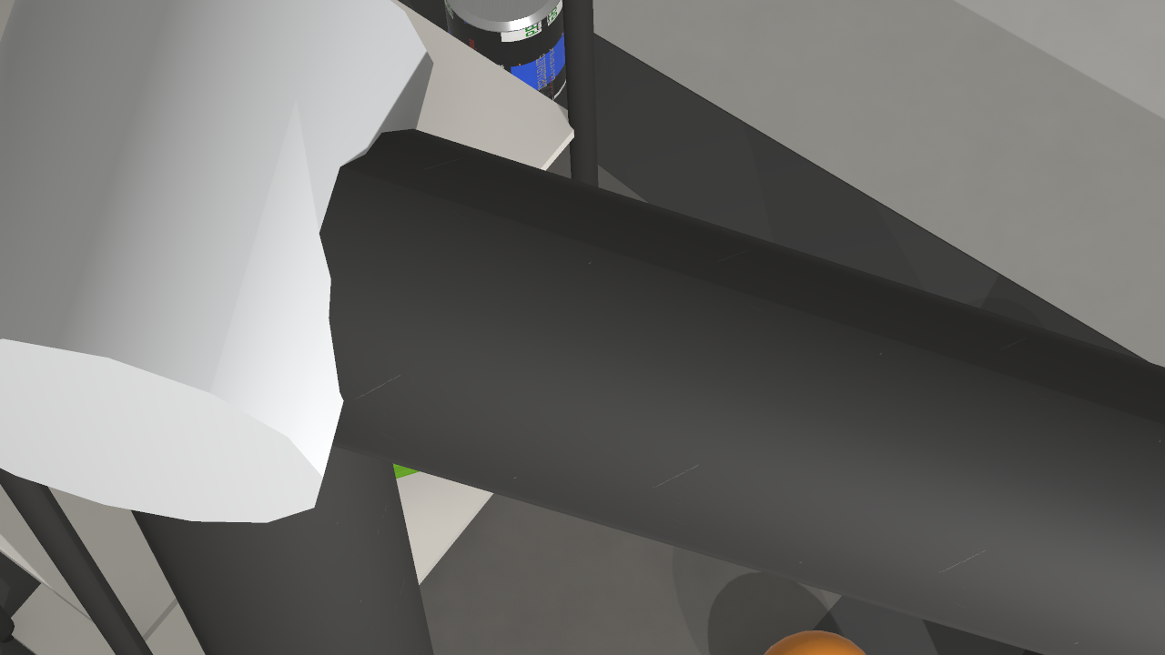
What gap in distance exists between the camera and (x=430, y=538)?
139.7cm

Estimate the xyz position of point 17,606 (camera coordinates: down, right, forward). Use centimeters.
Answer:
(16.2, -32.7, 139.3)

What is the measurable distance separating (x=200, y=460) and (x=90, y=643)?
822mm

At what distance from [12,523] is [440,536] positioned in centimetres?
35.9

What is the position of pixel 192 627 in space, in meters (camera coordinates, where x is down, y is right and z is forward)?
(0.104, -0.135, 0.831)

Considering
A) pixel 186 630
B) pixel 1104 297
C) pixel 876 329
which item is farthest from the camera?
pixel 1104 297

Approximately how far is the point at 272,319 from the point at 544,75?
0.94m

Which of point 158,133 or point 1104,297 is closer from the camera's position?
point 158,133

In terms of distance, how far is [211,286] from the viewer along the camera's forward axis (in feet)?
1.81

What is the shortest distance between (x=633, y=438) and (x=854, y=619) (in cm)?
81.2

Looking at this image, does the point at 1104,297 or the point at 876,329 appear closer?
the point at 876,329

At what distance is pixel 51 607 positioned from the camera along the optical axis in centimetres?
138.4

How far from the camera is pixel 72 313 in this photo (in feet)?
1.78

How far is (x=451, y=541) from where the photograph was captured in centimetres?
139.9

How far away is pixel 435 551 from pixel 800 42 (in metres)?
1.04

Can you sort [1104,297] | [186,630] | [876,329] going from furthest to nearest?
1. [1104,297]
2. [186,630]
3. [876,329]

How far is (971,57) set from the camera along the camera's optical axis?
2.30 m

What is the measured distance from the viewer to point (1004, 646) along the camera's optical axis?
1371 millimetres

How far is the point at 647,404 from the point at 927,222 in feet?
5.48

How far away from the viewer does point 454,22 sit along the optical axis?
144.2 centimetres

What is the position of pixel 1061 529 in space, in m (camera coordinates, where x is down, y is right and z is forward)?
(0.051, 0.121, 0.608)

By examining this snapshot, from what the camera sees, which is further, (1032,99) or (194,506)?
(1032,99)

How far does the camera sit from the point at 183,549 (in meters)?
0.72
